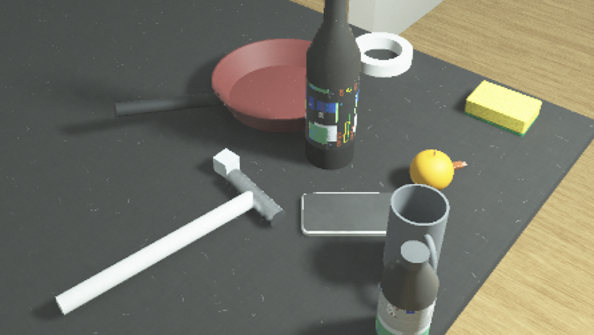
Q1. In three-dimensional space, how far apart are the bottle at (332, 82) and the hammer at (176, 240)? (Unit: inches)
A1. Roughly 11.8 in.

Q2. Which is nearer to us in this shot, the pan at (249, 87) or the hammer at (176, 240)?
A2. That would be the hammer.

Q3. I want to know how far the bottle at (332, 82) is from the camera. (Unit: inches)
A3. About 35.2 in.

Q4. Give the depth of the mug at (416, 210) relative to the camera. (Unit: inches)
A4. I'd estimate 33.7 in.

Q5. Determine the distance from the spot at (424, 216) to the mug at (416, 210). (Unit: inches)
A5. Approximately 0.6 in.

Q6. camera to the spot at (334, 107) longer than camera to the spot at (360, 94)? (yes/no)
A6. No.

